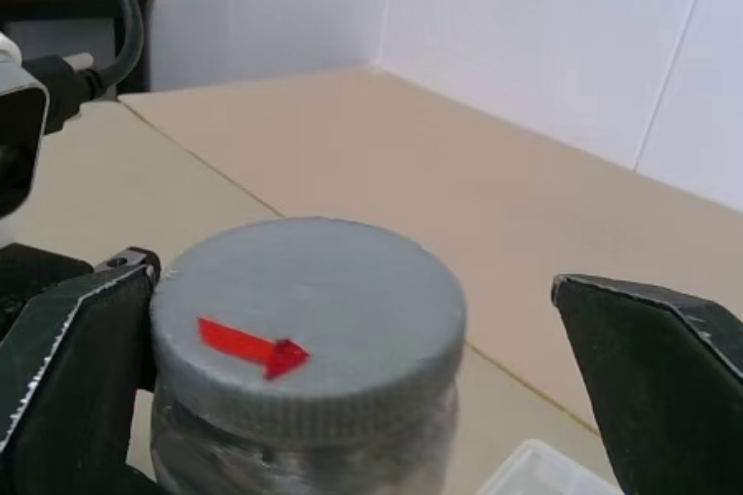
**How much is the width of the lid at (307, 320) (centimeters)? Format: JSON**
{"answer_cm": 4.5}

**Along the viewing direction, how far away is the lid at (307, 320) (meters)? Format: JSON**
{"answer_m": 0.096}

